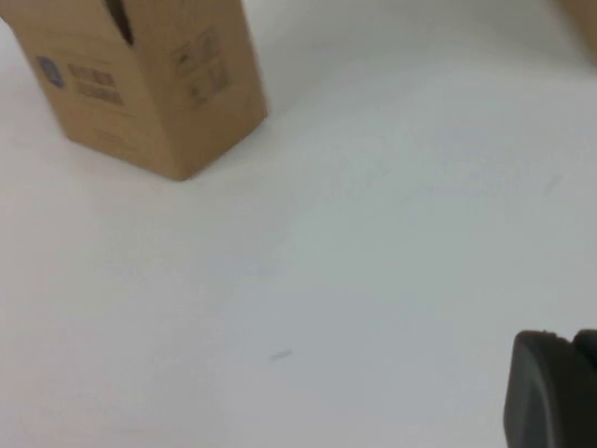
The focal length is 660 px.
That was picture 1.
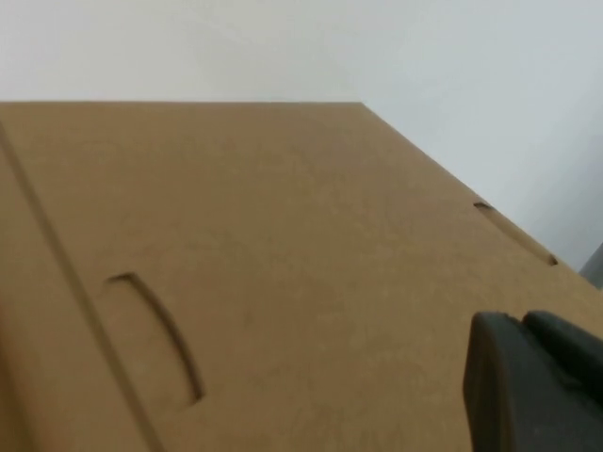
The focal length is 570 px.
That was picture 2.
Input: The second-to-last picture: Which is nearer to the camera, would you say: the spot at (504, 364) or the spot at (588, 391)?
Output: the spot at (588, 391)
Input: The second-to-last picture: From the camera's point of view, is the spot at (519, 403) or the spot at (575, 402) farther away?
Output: the spot at (519, 403)
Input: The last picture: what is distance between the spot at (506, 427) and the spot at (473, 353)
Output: about 3.8 cm
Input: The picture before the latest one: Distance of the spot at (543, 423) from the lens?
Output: about 9.0 cm
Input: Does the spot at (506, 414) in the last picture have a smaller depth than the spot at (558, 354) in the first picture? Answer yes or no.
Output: yes
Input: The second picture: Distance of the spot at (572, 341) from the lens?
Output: about 10.0 cm
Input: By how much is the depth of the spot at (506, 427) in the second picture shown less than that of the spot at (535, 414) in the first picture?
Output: 2.1 cm
